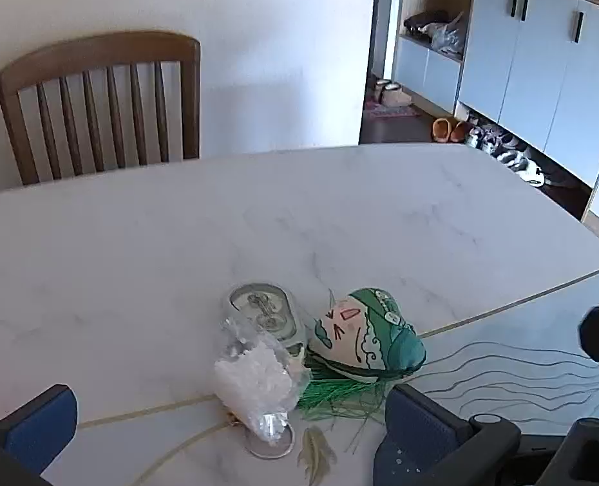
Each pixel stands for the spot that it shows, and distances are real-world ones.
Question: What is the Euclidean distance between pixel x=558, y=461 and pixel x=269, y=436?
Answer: 197mm.

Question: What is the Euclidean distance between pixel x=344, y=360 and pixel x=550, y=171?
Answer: 2321mm.

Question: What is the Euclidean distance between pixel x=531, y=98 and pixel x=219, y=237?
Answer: 2208mm.

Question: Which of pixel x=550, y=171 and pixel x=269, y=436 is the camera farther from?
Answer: Pixel x=550, y=171.

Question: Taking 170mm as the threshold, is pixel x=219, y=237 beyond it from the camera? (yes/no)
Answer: Yes.

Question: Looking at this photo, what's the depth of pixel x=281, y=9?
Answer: 1127mm.

